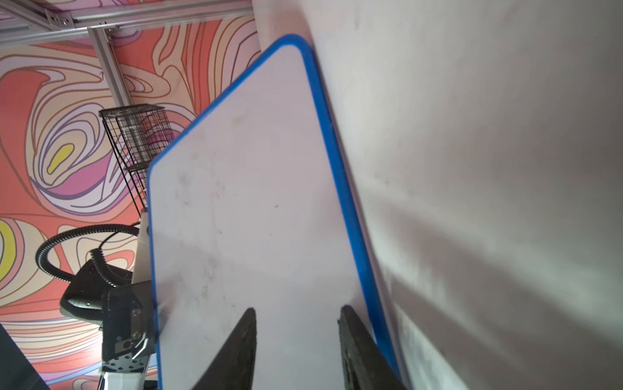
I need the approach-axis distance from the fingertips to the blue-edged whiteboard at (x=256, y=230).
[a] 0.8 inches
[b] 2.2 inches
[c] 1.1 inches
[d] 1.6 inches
b
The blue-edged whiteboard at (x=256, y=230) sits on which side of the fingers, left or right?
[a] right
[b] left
b
